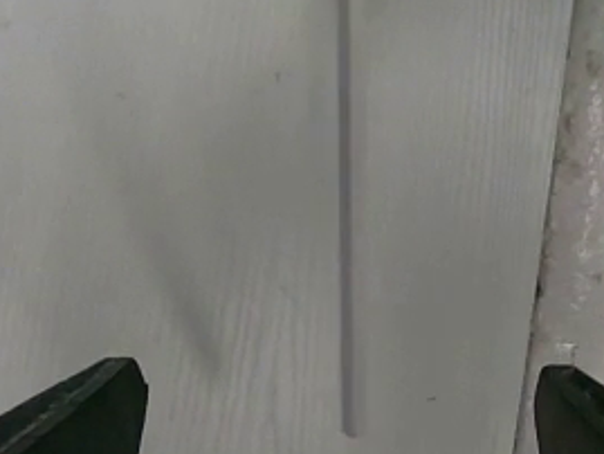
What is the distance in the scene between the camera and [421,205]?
0.327m

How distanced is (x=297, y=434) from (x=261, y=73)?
0.126 metres

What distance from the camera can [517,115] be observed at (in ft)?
1.129

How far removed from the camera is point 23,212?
275 mm

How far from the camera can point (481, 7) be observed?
0.339m

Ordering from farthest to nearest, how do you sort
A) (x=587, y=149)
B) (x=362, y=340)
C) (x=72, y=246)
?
(x=587, y=149) → (x=362, y=340) → (x=72, y=246)

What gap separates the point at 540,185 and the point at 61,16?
0.188 meters

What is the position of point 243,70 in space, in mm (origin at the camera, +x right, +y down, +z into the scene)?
(-19, -52, 302)

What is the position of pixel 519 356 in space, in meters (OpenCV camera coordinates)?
(0.087, 0.052, 0.343)

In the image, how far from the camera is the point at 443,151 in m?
0.331

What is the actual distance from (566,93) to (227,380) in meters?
0.179

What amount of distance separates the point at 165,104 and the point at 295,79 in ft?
0.154

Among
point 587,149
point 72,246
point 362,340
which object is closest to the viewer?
point 72,246

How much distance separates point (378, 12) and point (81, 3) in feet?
0.341

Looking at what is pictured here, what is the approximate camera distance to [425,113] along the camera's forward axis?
32.9cm

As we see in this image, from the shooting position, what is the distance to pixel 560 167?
1.156 feet

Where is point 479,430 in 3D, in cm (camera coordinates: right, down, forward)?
(7.0, 8.0, 33.6)

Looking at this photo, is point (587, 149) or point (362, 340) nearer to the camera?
point (362, 340)

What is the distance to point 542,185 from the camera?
34.9 cm

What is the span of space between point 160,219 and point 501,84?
14.4cm

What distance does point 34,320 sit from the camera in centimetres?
27.5
